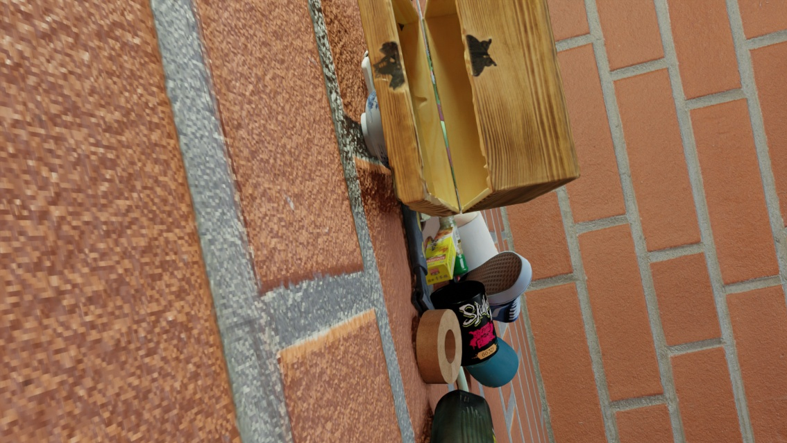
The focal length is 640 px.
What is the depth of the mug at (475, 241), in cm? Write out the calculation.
Edge pixels: (465, 213), (481, 264)
Physical span ≈ 9.6 cm
Span in pixels = √((481 − 465)² + (264 − 213)²) = 53 px
Depth = focal length × physical span / span in pixels = 640 × 9.6 / 53 = 115.9 cm
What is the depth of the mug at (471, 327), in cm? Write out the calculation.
Edge pixels: (451, 282), (487, 359)
Physical span ≈ 12.2 cm
Span in pixels = √((487 − 451)² + (359 − 282)²) = 85 px
Depth = focal length × physical span / span in pixels = 640 × 12.2 / 85 = 91.9 cm
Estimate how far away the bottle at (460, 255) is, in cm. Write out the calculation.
Edge pixels: (444, 217), (462, 276)
Physical span ≈ 10.3 cm
Span in pixels = √((462 − 444)² + (276 − 217)²) = 62 px
Depth = focal length × physical span / span in pixels = 640 × 10.3 / 62 = 106.3 cm
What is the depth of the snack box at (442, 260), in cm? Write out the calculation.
Edge pixels: (439, 230), (443, 282)
Physical span ≈ 8.0 cm
Span in pixels = √((443 − 439)² + (282 − 230)²) = 52 px
Depth = focal length × physical span / span in pixels = 640 × 8.0 / 52 = 98.5 cm
